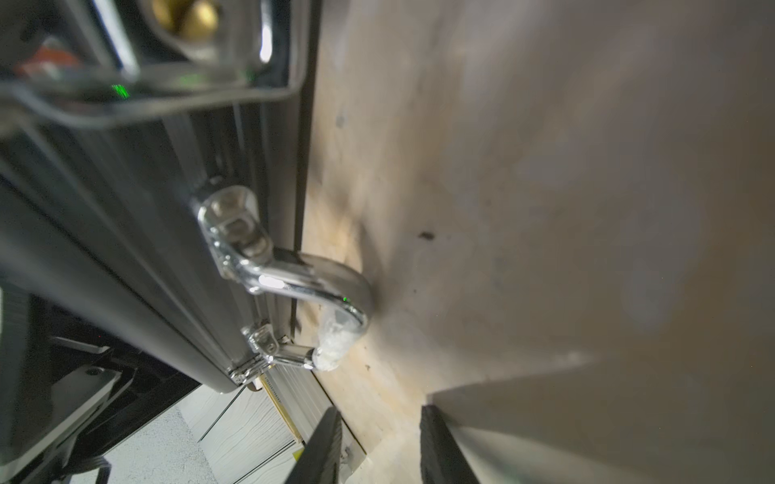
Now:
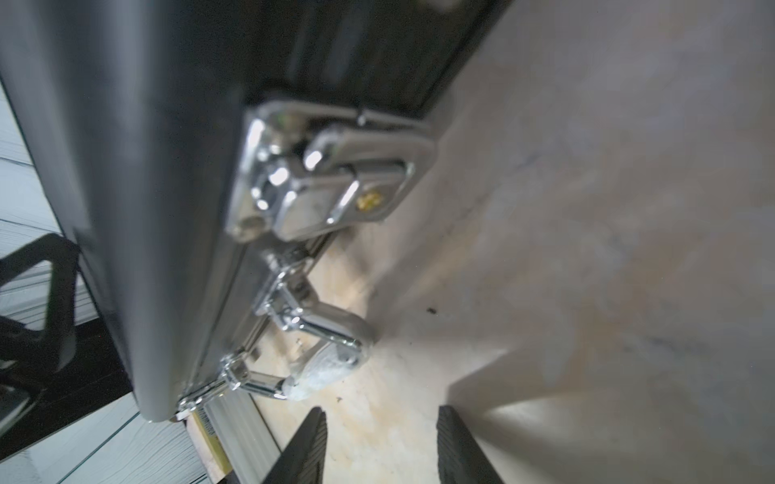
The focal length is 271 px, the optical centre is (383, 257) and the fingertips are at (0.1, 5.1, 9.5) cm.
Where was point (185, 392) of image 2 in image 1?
[231, 367]
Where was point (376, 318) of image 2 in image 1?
[372, 266]
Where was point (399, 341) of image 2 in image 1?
[403, 290]
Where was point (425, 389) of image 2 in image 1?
[443, 350]
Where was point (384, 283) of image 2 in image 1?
[368, 213]
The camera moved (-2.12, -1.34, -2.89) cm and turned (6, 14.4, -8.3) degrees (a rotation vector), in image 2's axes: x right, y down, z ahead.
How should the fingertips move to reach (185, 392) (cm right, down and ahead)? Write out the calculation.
In image 1: (231, 367)
Lens distortion: small
Without the rotation = (231, 367) rotated by (-6, -14.4, 8.3) degrees = (89, 395)
Parallax in x = 89 - 185 = -96 px
Pixels from centre = 89 - 383 = -294 px
Depth = (focal length × move right - pixels from centre × move ahead) / parallax = (271 × (-2.12) - (-294) × (-2.89)) / (-96) = (-574.52 - 849.66) / (-96) = -1424.18 / (-96) = 14.8 cm
Right of the camera ≈ -10.8 cm
Down from the camera ≈ 6.9 cm
From the fingertips = (right, down, depth) - fingertips = (-10.8, 6.9, 14.8) - (0.1, 5.1, 9.5) = (-10.9, 1.8, 5.3) cm
Is that point where the fingertips would close? no
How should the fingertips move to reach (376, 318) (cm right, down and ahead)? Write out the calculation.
In image 1: (372, 266)
Lens distortion: small
Without the rotation = (372, 266) rotated by (-6, -14.4, 8.3) degrees = (298, 289)
Parallax in x = 298 - 376 = -78 px
Pixels from centre = 298 - 383 = -85 px
Depth = (focal length × move right - pixels from centre × move ahead) / parallax = (271 × (-2.12) - (-85) × (-2.89)) / (-78) = (-574.52 - 245.65) / (-78) = -820.17 / (-78) = 10.5 cm
Right of the camera ≈ -0.3 cm
Down from the camera ≈ 2.2 cm
From the fingertips = (right, down, depth) - fingertips = (-0.3, 2.2, 10.5) - (0.1, 5.1, 9.5) = (-0.4, -2.9, 1.0) cm
Is that point where the fingertips would close? no
